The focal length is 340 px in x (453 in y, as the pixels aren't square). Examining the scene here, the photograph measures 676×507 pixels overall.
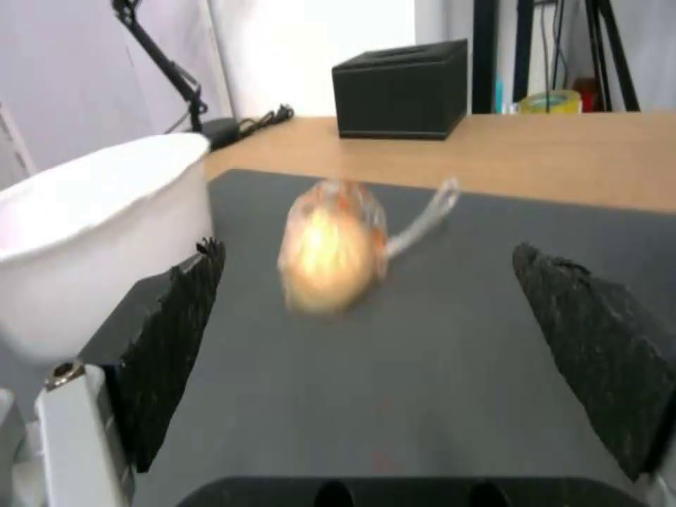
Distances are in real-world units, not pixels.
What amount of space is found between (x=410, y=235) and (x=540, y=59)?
5.163 ft

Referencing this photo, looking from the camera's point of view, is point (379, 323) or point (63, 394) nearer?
point (63, 394)

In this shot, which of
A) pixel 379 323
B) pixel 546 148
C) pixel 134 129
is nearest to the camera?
pixel 379 323

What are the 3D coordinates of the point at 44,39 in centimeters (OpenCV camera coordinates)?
(-76.4, -41.8, 88.7)

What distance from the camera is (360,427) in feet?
0.676

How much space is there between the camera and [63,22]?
913 millimetres

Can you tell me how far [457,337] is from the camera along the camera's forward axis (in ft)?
0.794

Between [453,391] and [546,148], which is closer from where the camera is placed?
[453,391]

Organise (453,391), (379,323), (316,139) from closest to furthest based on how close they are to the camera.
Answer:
(453,391) → (379,323) → (316,139)

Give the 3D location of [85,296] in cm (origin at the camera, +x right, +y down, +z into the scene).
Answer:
(-19.1, 2.5, 25.7)

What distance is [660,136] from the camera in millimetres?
411

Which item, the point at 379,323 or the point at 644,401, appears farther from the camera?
the point at 379,323

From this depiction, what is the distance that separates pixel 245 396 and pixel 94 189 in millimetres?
304

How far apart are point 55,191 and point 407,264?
0.386 m

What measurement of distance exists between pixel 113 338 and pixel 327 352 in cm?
18.8

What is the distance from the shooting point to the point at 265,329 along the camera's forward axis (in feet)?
0.940

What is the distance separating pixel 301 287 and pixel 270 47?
678mm

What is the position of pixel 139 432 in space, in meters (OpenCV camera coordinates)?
(-0.044, 0.030, 0.075)

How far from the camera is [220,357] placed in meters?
0.273

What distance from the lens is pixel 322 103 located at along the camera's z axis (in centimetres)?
78.6

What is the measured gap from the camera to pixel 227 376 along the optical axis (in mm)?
257

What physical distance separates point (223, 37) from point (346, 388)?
0.872m

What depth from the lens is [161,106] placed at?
108.1 cm
